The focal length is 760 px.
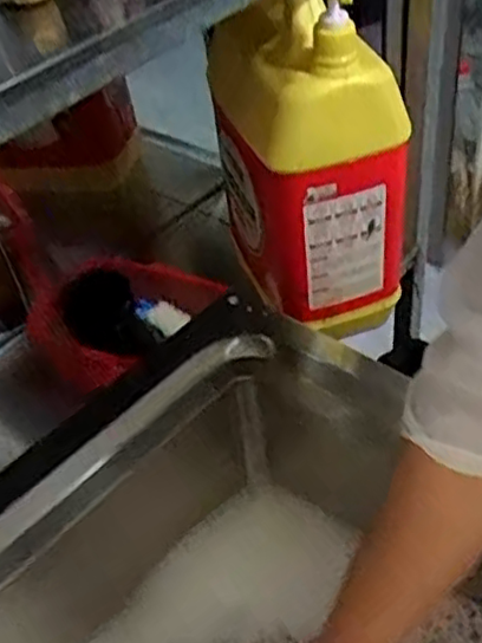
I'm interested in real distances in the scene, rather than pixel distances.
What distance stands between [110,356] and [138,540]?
236 mm

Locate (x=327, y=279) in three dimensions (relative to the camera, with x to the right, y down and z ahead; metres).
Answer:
(0.088, -0.042, 0.766)

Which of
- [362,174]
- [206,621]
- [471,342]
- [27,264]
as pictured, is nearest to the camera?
[471,342]

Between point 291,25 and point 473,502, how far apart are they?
1.464ft

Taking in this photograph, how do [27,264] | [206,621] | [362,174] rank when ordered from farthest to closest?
1. [27,264]
2. [362,174]
3. [206,621]

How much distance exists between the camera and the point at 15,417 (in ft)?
2.793

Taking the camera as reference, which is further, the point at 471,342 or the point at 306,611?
the point at 306,611

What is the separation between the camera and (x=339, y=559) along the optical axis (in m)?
0.605

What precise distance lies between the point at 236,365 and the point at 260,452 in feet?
0.263

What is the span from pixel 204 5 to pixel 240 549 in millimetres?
405

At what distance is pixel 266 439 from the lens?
630 millimetres

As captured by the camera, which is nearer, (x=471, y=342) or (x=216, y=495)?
(x=471, y=342)

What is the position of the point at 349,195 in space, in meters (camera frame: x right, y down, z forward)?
(0.100, -0.115, 0.706)

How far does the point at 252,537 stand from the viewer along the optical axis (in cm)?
61.3

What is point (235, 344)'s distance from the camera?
0.620 meters

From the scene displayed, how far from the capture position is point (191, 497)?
1.992 ft

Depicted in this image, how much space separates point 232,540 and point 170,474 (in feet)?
0.274

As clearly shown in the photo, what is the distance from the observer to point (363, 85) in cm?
64.9

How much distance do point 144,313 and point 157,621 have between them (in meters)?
0.358

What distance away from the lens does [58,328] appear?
83.4 cm

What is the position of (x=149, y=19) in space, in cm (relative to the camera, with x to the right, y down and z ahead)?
(-5.7, -19.0, 50.9)

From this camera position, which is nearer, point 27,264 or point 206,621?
point 206,621

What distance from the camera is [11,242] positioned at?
40.86 inches
